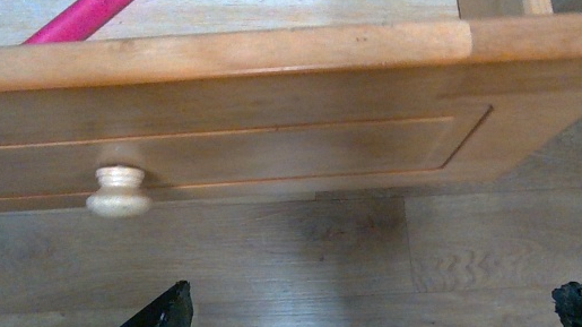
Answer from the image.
Identify whether the pink marker seen at (x=87, y=16) is left or right of the gripper in the image. -> The answer is left.
The pink marker seen at (x=87, y=16) — how far ahead of the fingertips along the approach axis? A rough figure will do. -> About 175 millimetres.
What two moves in the plane perpendicular to the gripper's axis would put the TCP in line with the drawer seen at (x=309, y=50)? A rough figure will do. -> Shift it 14 millimetres left and 42 millimetres up.
how far till the fingertips are even with the drawer seen at (x=309, y=50)
A rough figure will do. -> About 50 millimetres.
